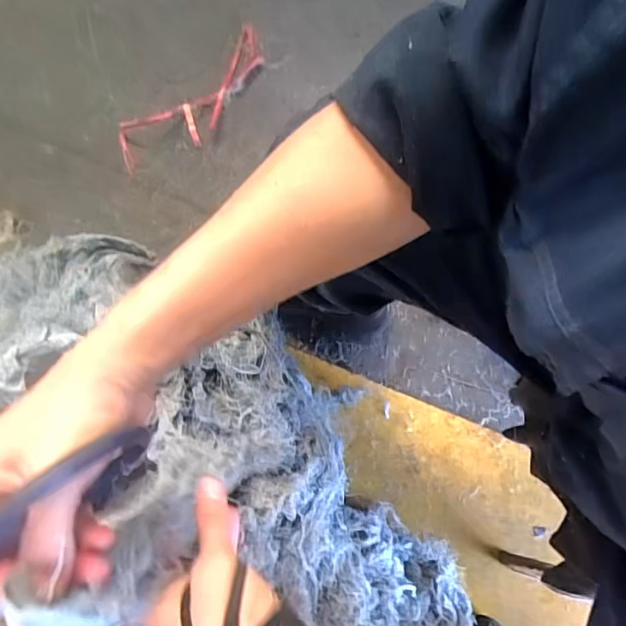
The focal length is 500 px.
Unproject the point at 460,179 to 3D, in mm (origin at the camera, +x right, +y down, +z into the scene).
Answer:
(75, -68, 259)

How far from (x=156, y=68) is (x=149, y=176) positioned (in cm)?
24.4

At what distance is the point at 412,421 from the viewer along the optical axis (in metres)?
0.772

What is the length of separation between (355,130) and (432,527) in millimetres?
649

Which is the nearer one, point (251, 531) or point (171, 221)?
point (251, 531)

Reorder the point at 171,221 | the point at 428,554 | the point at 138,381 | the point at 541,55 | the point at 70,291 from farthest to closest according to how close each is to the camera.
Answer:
the point at 171,221
the point at 428,554
the point at 70,291
the point at 138,381
the point at 541,55

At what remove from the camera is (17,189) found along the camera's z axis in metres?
0.881

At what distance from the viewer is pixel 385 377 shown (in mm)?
790

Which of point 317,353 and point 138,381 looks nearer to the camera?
point 138,381

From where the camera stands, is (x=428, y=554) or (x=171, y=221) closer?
(x=428, y=554)

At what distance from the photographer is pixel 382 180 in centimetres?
26.5

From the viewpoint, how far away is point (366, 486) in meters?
0.744

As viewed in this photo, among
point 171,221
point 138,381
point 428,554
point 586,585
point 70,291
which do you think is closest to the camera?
point 138,381

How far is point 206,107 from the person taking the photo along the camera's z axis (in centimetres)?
89.7

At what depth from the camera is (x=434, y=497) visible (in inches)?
29.42

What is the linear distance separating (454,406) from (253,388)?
32.8 cm

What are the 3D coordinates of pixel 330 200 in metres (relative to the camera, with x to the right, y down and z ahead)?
(0.009, -0.060, 0.267)

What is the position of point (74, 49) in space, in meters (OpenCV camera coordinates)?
(-0.455, -0.503, 0.963)

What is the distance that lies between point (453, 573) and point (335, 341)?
1.204 feet

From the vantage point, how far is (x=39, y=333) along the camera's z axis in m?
0.610

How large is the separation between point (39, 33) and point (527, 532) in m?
1.208

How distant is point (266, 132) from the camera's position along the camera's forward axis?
918 millimetres

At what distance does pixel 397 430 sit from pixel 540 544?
0.851ft
